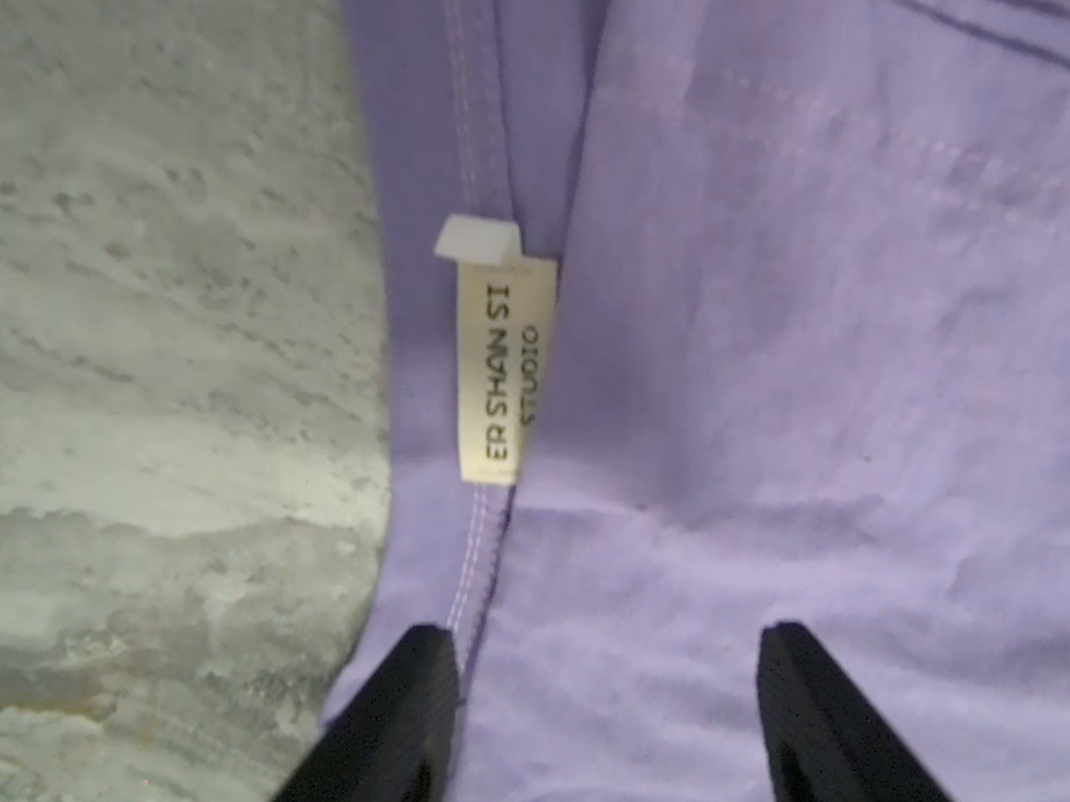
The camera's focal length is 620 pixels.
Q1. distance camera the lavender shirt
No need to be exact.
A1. Roughly 9 centimeters.

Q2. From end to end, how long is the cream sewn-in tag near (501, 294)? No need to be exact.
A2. About 4 centimeters, I think.

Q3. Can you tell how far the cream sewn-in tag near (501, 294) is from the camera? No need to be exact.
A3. Somewhere near 10 centimeters.

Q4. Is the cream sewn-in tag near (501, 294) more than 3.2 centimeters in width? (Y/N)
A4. N

